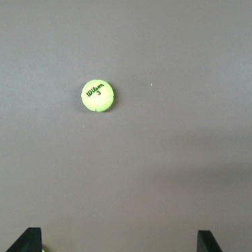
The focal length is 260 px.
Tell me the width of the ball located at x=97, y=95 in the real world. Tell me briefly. About 7.0 cm across.
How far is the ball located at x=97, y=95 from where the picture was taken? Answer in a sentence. The ball located at x=97, y=95 sits about 54.4 cm away.
